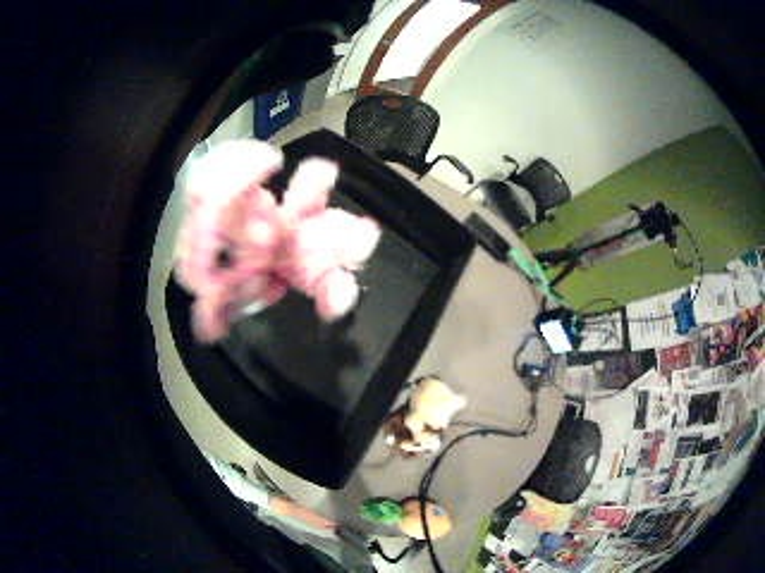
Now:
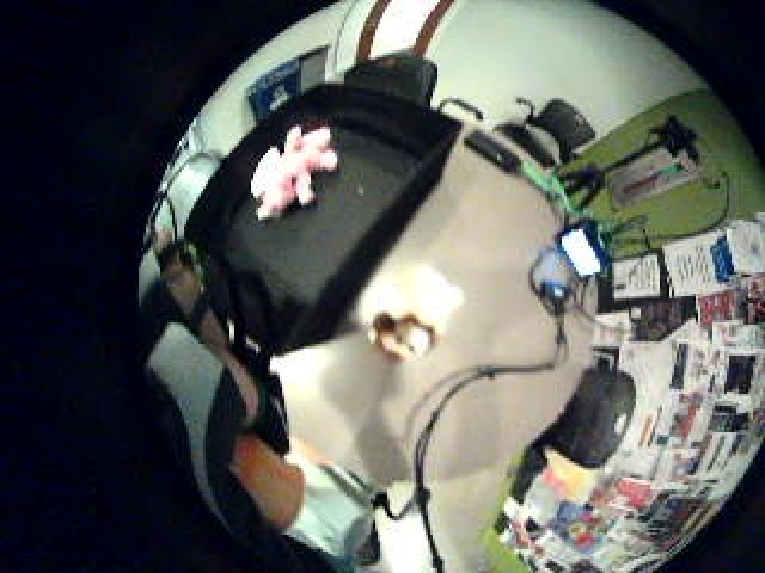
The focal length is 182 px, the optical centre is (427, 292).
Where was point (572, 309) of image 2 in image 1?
[545, 383]
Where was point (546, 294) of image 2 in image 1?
[525, 375]
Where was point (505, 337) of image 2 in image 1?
[491, 417]
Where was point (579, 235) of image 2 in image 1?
[556, 325]
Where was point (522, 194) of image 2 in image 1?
[508, 279]
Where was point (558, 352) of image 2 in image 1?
[531, 421]
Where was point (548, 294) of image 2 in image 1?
[527, 375]
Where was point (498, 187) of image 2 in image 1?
[489, 274]
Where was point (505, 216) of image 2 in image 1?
[495, 308]
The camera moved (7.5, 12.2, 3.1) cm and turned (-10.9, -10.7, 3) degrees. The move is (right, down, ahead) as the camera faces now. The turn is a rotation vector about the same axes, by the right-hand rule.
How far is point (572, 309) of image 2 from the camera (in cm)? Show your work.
Match in image 1: (545, 383)
Lens distortion: too large to triangulate
Depth by eye: about 38.6 cm
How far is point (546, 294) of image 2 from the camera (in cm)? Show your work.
Match in image 1: (525, 375)
Lens distortion: too large to triangulate
Depth by eye: about 35.6 cm
